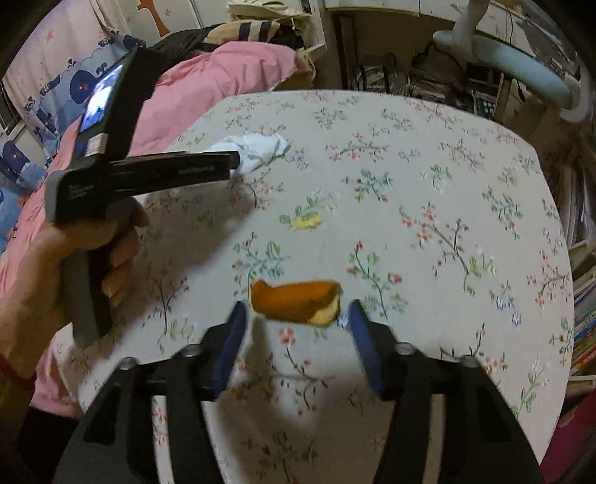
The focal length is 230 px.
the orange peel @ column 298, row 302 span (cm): 5.2
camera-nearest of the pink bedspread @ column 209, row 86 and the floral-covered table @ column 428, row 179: floral-covered table
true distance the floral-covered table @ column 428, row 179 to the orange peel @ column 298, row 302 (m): 0.148
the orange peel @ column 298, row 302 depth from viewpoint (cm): 11.8
